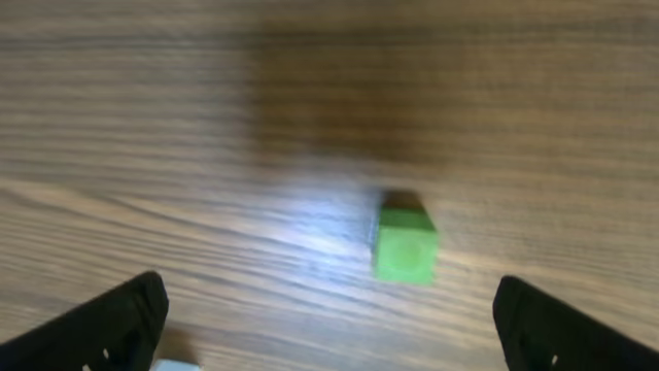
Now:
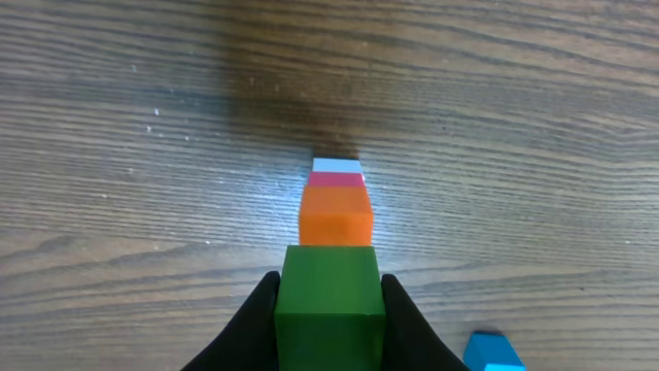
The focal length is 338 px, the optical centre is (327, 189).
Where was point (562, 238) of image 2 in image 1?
out of view
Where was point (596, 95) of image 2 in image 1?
[413, 341]
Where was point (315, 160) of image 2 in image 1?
[163, 363]
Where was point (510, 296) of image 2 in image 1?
out of view
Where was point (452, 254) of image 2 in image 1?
out of view
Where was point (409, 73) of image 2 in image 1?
[240, 305]
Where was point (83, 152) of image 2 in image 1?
out of view
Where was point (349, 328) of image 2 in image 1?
on the gripper
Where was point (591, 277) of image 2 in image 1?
out of view
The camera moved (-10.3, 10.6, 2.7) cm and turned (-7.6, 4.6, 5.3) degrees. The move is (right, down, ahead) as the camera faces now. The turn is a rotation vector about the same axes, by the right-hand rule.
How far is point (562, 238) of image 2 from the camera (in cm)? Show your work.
In image 1: out of view, so can't triangulate
Depth by eye: about 20.8 cm
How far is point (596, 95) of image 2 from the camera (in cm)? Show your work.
In image 1: (413, 341)
Lens distortion: small
Without the rotation = (413, 341) rotated by (7.6, -4.6, -5.3) degrees = (392, 281)
Disparity in x = 392 - 596 = -204 px
Pixels from centre = 392 - 327 = 65 px
Depth = (focal length * move right - pixels from centre * move ahead) / disparity = (338 * (-10.3) - 65 * 2.7) / (-204) = (-3481.4 - 175.5) / (-204) = -3656.9 / (-204) = 17.9 cm
